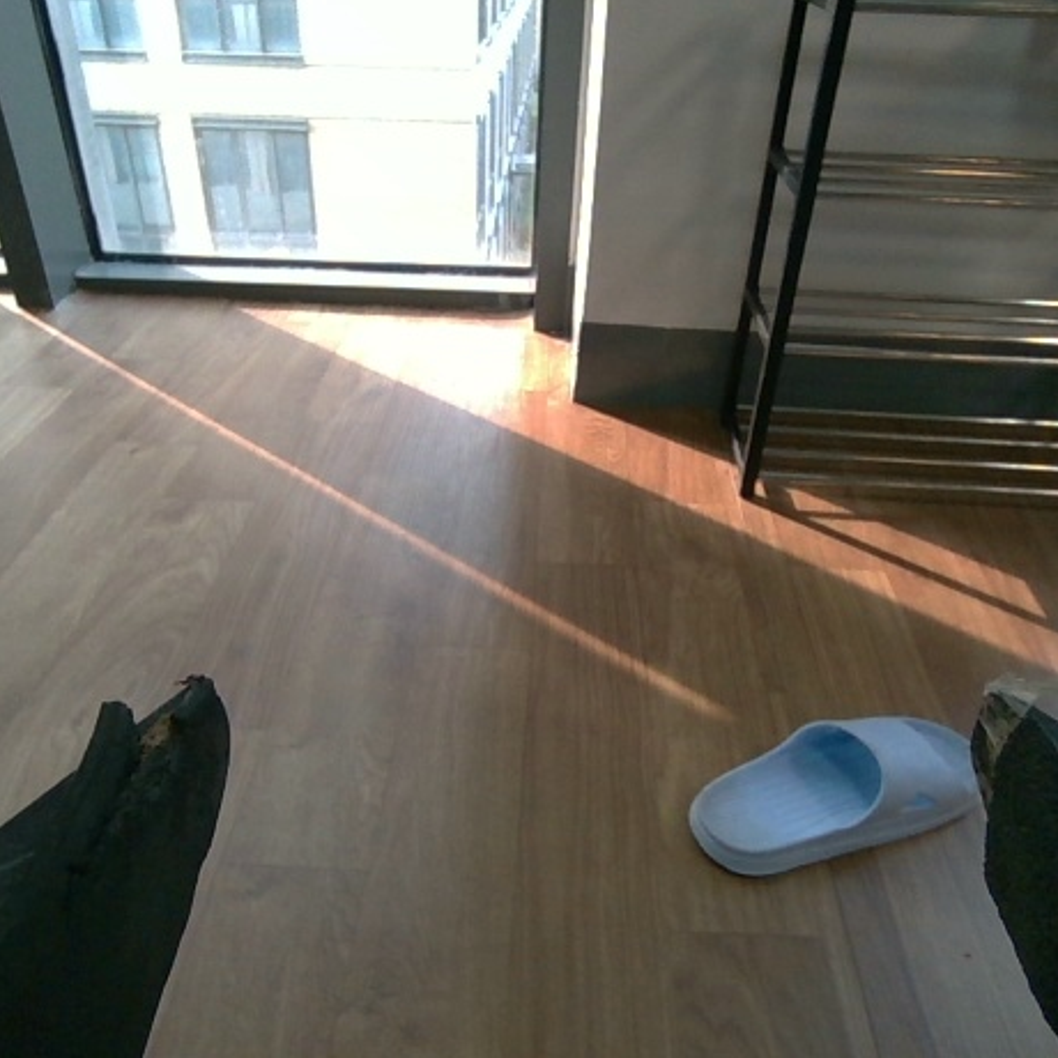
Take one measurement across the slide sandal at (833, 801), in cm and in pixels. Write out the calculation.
Actual size ≈ 9.3 cm
Edges: (812, 725), (848, 851)
Size in pixels = √((848 - 812)² + (851 - 725)²) = 131 px
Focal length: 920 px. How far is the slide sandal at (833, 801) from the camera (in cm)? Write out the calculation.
Depth = focal length × actual size / size in pixels = 920 × 9.3 / 131 = 65.3 cm
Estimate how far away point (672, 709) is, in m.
0.77
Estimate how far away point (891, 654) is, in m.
0.82
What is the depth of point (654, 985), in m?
0.58
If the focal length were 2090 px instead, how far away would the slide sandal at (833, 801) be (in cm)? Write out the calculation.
Depth = focal length × actual size / size in pixels = 2090 × 9.3 / 131 = 148.4 cm
